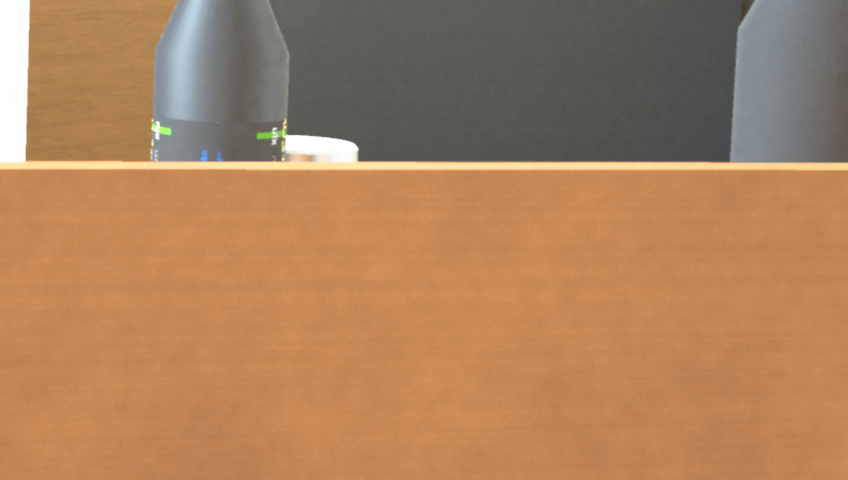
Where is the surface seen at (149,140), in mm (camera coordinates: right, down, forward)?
(-528, -192, 6119)

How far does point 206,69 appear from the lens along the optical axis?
69.48 inches

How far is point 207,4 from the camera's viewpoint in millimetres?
1772

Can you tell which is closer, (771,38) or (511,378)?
(511,378)

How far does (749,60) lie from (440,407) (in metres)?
0.415

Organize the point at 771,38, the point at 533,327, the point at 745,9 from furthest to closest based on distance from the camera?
the point at 745,9 > the point at 771,38 > the point at 533,327

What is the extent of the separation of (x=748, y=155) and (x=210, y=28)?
39.1cm

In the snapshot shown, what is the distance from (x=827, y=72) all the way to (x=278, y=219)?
442 mm

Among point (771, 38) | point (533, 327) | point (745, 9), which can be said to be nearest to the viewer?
point (533, 327)

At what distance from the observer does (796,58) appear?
4.840 feet

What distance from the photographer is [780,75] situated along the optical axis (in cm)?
148.0

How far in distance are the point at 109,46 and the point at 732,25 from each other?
103.90 inches

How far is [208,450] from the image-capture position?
1.110 meters

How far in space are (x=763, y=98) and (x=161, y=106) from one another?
42.6cm

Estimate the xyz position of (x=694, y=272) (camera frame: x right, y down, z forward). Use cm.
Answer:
(9.9, 1.2, 116.1)

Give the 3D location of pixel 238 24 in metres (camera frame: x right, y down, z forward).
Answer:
(-0.103, -0.120, 1.770)

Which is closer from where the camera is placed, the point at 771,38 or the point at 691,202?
the point at 691,202

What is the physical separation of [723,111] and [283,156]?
1797 mm

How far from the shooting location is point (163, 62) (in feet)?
5.841

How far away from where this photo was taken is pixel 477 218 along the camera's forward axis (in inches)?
44.48

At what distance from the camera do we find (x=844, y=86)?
1.472m

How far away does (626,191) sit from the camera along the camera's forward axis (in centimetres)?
114.7
